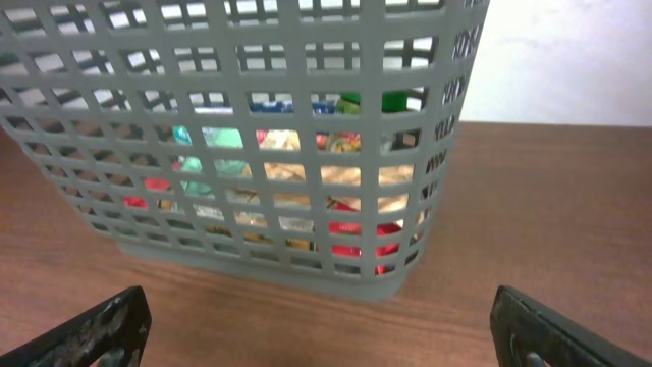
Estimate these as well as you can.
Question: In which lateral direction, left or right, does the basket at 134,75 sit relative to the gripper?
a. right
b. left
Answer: b

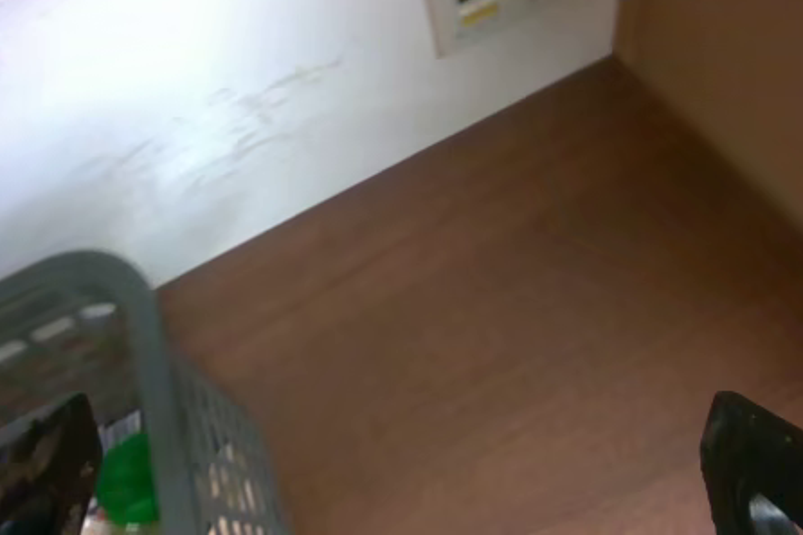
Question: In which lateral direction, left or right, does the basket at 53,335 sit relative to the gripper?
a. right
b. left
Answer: b

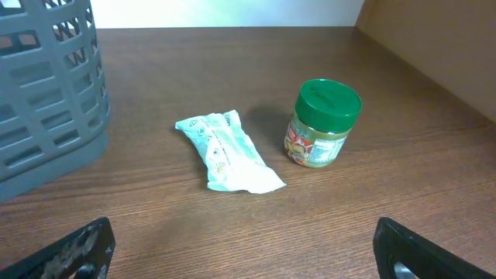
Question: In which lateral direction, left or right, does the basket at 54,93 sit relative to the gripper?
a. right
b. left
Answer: b

